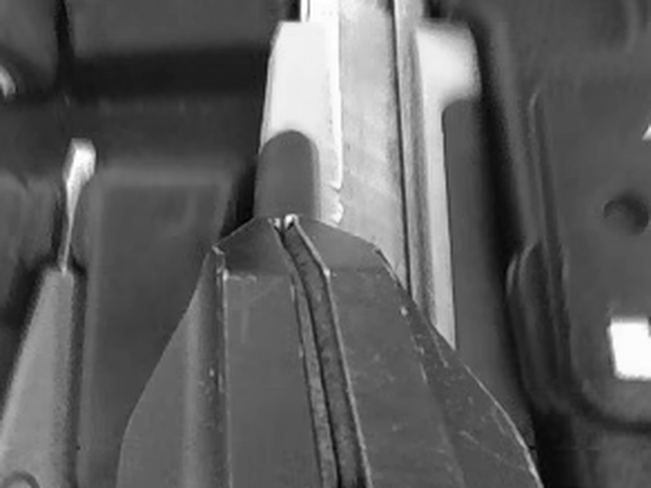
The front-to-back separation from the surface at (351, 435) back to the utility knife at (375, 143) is 2.3 inches.
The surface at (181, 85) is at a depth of 5.3 inches.
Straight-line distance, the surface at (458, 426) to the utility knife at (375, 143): 2.4 inches.
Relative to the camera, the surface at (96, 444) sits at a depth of 4.3 inches.
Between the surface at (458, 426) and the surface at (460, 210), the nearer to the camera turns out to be the surface at (458, 426).
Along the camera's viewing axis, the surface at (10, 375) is 4.5 inches out.
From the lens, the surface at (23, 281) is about 4.7 inches away.
